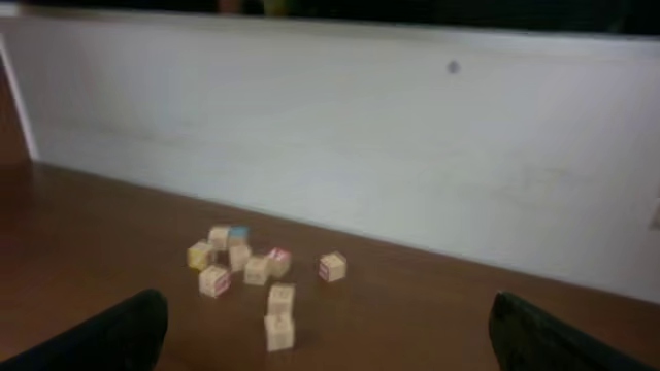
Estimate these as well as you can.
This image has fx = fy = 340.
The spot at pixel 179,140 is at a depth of 0.755 m.
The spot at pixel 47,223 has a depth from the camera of 0.627 m.
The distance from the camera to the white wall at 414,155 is 0.596 m.
